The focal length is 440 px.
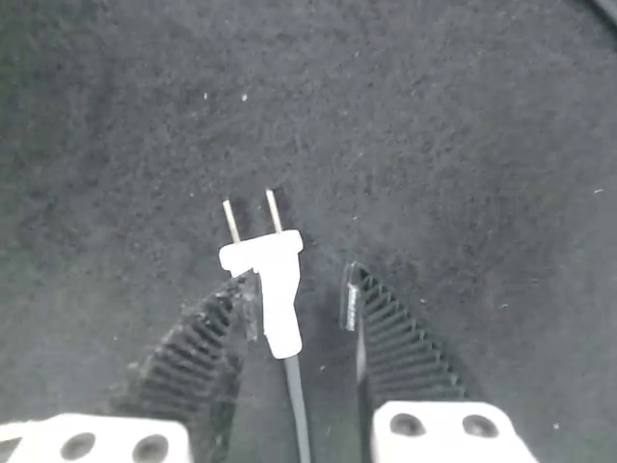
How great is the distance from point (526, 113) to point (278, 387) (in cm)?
12.0

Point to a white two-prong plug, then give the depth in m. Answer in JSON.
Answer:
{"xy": [268, 285], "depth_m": 0.133}

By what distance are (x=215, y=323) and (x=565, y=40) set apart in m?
0.13

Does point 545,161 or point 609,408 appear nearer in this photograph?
point 545,161

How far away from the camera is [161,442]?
72 mm

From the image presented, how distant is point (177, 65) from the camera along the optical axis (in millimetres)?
121

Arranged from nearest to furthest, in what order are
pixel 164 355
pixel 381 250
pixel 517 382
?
pixel 164 355, pixel 381 250, pixel 517 382

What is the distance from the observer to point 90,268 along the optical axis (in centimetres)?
13.0

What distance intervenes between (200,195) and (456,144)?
0.08 meters

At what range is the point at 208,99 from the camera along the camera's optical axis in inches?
4.88

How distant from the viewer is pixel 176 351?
0.09m

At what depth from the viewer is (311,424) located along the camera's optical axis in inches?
6.09

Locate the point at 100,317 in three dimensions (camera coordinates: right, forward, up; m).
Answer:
(-0.062, 0.134, -0.028)

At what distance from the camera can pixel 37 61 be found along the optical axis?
115 millimetres

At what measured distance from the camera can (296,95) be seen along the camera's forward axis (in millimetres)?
127

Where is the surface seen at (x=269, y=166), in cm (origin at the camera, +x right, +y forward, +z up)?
(-1.0, 13.1, 1.8)

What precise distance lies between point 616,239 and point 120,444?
167mm

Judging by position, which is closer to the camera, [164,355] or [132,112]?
[164,355]
